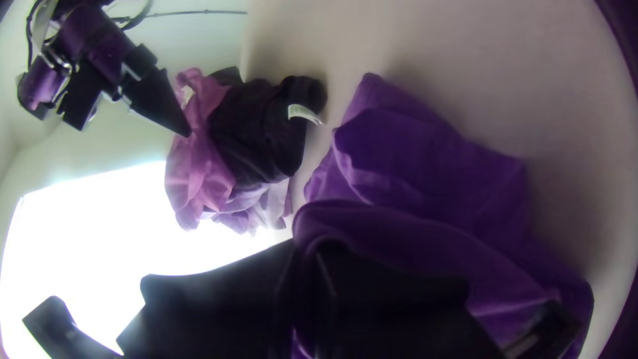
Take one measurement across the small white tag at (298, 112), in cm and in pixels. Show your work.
Actual span ≈ 3.6 cm
Opposite edges: (288, 111), (318, 116)
Span in pixels = √((318 - 288)² + (116 - 111)²) = 30 px
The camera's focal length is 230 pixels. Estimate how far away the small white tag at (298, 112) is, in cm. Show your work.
Depth = focal length · actual span / span in pixels = 230 · 3.6 / 30 = 27.6 cm
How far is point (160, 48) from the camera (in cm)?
109.9
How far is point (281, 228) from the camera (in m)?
0.39
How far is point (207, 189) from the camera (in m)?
0.28
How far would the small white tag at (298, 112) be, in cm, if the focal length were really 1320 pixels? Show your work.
Depth = focal length · actual span / span in pixels = 1320 · 3.6 / 30 = 158.4 cm
